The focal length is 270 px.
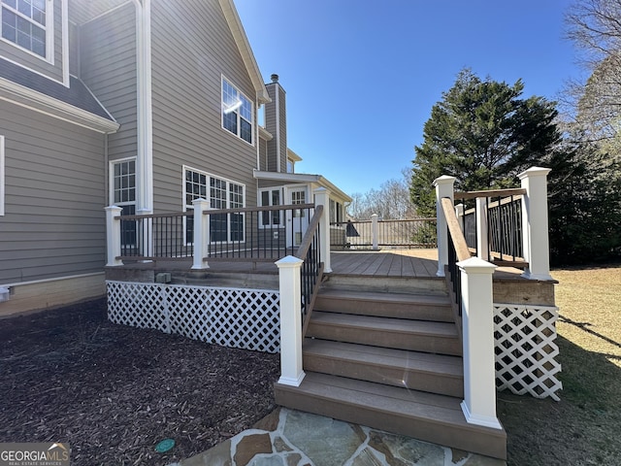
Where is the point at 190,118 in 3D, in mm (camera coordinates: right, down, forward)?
(-3047, -2899, 6840)

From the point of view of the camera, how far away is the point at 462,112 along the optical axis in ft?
37.8

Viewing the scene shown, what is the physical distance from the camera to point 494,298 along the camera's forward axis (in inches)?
107

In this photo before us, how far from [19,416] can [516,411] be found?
4.37 metres

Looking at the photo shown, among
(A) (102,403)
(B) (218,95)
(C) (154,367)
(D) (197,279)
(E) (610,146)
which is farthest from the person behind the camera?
(E) (610,146)

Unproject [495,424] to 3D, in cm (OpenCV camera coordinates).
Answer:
(125, 130, 182)

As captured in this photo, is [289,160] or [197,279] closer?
[197,279]

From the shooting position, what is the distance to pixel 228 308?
3.89 m

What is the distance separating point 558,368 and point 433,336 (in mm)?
1276

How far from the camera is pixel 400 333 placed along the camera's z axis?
8.57 ft

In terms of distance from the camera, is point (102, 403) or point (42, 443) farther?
point (102, 403)

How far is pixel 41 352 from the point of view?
3.46 meters

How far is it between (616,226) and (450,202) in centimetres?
1123

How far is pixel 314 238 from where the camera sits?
3.53 meters

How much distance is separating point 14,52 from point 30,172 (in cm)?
229

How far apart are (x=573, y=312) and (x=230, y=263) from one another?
6568 mm

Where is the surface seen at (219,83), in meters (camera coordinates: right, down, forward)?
(-2.66, -4.37, 7.89)

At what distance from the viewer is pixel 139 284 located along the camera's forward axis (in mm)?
4531

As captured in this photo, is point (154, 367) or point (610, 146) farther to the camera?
point (610, 146)

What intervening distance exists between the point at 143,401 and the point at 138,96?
5.95 meters

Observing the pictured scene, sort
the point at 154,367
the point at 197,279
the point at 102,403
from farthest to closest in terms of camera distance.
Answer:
the point at 197,279 > the point at 154,367 > the point at 102,403

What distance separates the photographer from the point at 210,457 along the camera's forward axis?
189 cm

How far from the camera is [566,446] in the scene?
6.63ft
